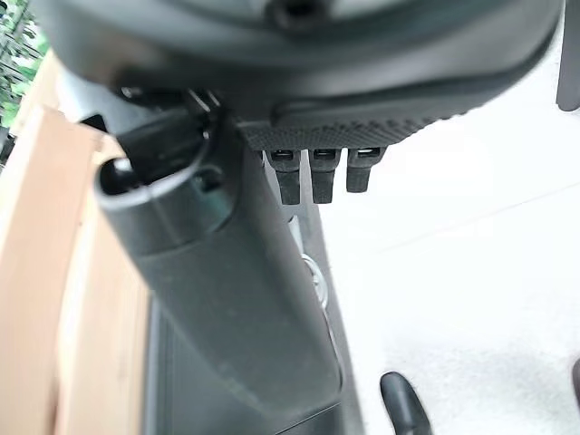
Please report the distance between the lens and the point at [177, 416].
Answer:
277 millimeters
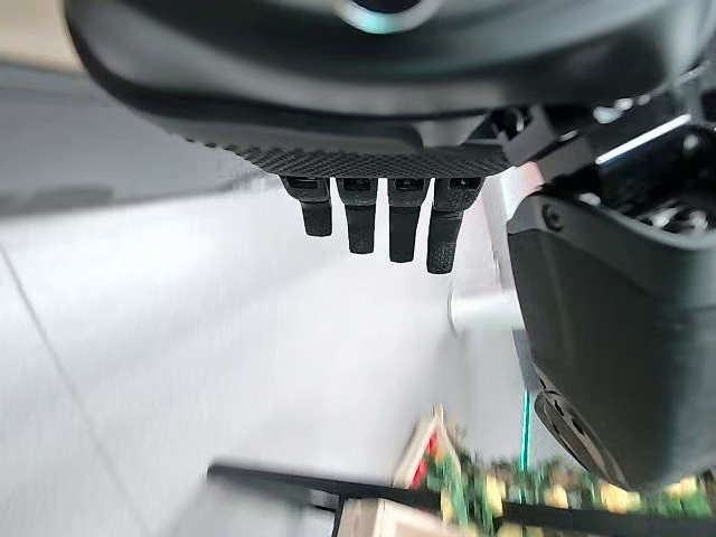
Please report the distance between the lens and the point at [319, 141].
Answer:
61 millimeters
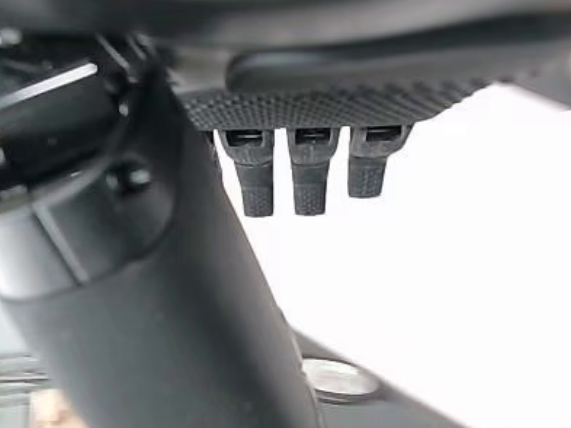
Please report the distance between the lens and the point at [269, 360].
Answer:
73 millimeters
